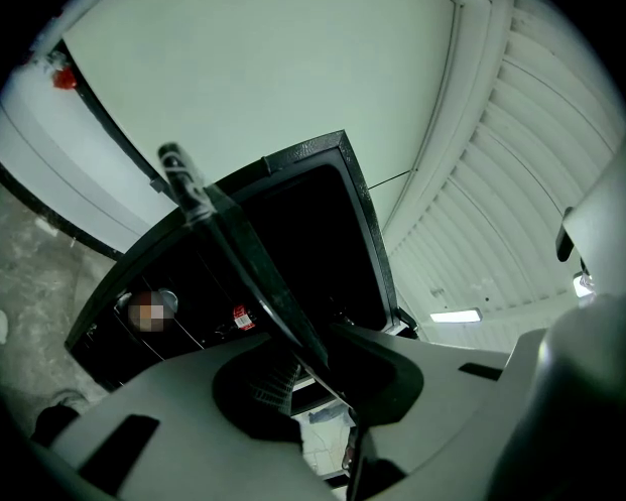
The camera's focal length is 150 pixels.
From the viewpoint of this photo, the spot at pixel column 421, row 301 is 284.1 cm away.
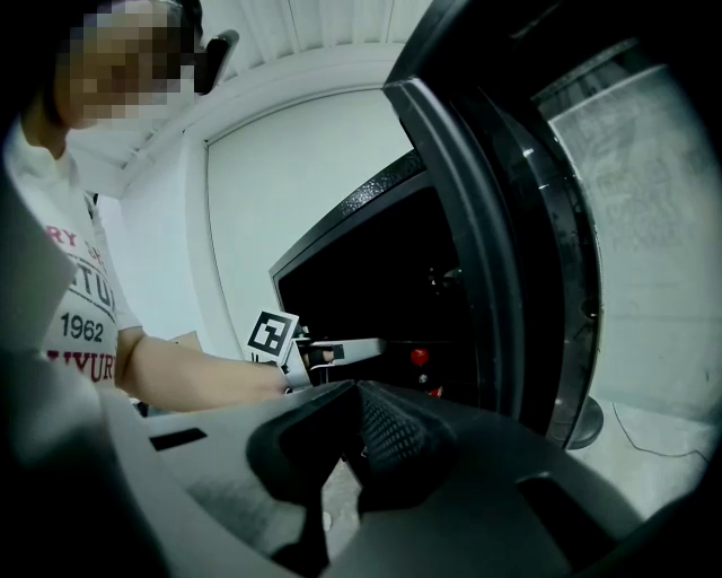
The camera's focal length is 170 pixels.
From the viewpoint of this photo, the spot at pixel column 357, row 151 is 88.7 cm away.
